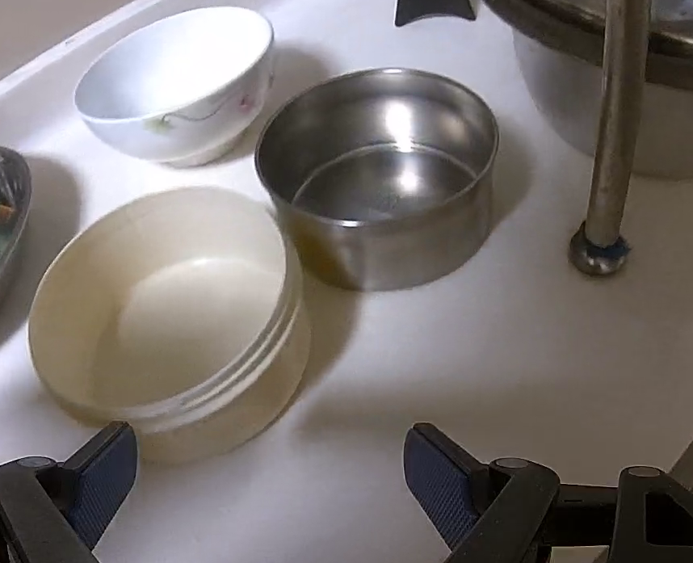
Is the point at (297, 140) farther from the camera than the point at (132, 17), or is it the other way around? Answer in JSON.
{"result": "point at (132, 17)"}
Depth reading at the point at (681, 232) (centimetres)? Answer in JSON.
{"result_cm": 27.6}
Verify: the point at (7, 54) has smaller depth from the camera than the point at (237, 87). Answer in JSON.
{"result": false}
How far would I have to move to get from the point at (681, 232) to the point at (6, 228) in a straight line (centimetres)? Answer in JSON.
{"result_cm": 38.1}
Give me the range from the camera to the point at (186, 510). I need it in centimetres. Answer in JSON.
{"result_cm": 22.8}
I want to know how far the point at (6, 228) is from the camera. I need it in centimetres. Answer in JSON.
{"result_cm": 32.7}
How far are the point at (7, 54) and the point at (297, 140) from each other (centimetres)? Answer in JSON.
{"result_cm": 25.3}
